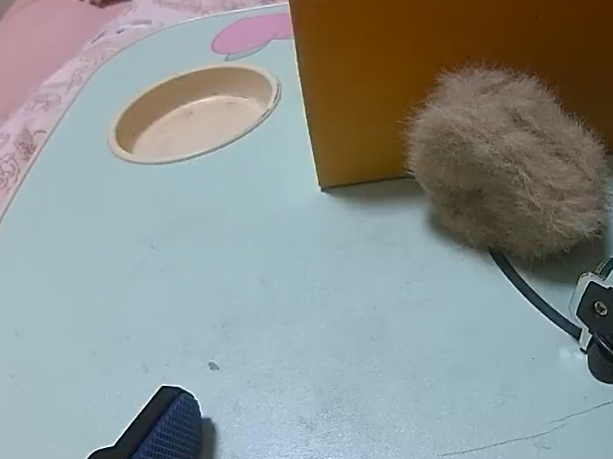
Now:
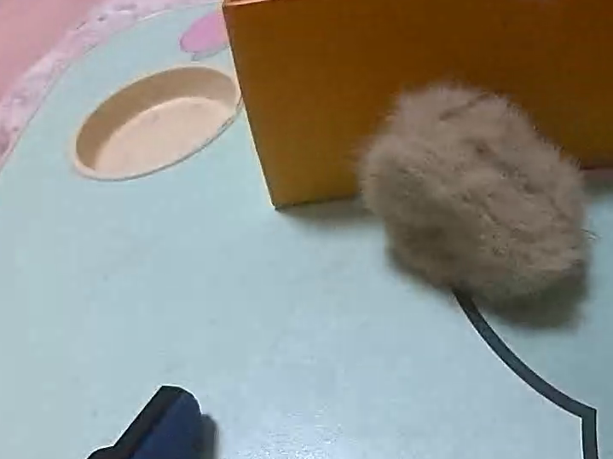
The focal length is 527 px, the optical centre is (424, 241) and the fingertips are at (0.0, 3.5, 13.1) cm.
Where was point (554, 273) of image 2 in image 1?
[580, 232]
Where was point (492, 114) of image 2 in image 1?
[524, 90]
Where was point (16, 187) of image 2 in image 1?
[49, 178]
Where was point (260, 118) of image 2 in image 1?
[313, 96]
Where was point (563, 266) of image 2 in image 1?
[587, 225]
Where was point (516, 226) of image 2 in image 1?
[549, 183]
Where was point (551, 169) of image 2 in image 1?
[576, 138]
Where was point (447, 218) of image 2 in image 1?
[488, 177]
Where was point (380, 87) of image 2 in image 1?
[424, 69]
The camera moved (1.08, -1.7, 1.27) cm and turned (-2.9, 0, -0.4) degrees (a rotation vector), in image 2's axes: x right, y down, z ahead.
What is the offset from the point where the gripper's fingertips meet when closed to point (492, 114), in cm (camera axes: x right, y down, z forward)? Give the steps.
Same point in image 1: (524, 90)
Lens distortion: small
Corrected for the turn = (524, 90) rotated by (2.9, 0, 0.4) degrees = (527, 61)
Shift in y = 61 - 114 = -53 px
Pixels from centre = 61 - 241 = -180 px
Depth = (focal length × move down - pixels from centre × move ahead) / shift = (527 × (-1.7) - (-180) × 1.27) / (-53) = (-895.9 - (-228.6)) / (-53) = -667.3 / (-53) = 12.6 cm
Right of the camera = (x - centre x) × depth / focal length = (492 - 424) × 12.6 / 527 = 1.6 cm
Down from the camera = (y - centre y) × depth / focal length = (114 - 241) × 12.6 / 527 = -3.0 cm
From the fingertips = (right, down, depth) - fingertips = (1.6, -3.0, 12.6) - (0.0, 3.5, 13.1) = (1.6, -6.5, -0.5) cm
Between the fingers? no
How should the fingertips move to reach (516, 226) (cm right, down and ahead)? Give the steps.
Same point in image 1: (549, 183)
Lens distortion: small
Corrected for the turn = (549, 183) rotated by (2.9, 0, 0.4) degrees = (550, 157)
Shift in y = 157 - 226 = -69 px
Pixels from centre = 157 - 241 = -84 px
Depth = (focal length × move down - pixels from centre × move ahead) / shift = (527 × (-1.7) - (-84) × 1.27) / (-69) = (-895.9 - (-106.68)) / (-69) = -789.22 / (-69) = 11.4 cm
Right of the camera = (x - centre x) × depth / focal length = (516 - 424) × 11.4 / 527 = 2.0 cm
Down from the camera = (y - centre y) × depth / focal length = (226 - 241) × 11.4 / 527 = -0.3 cm
From the fingertips = (right, down, depth) - fingertips = (2.0, -0.3, 11.4) - (0.0, 3.5, 13.1) = (2.0, -3.8, -1.7) cm
Between the fingers? no
